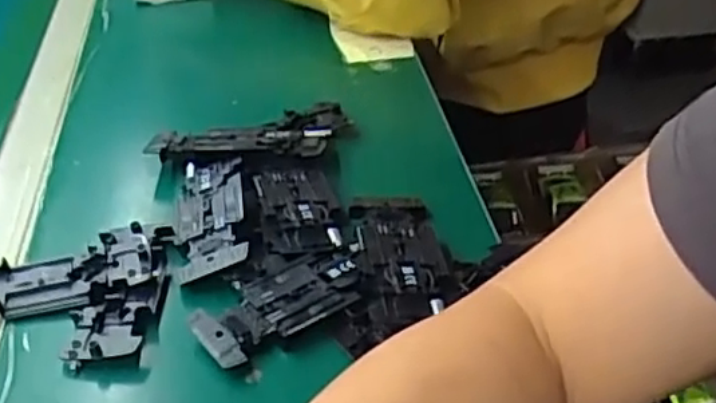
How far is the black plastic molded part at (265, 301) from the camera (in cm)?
46.7
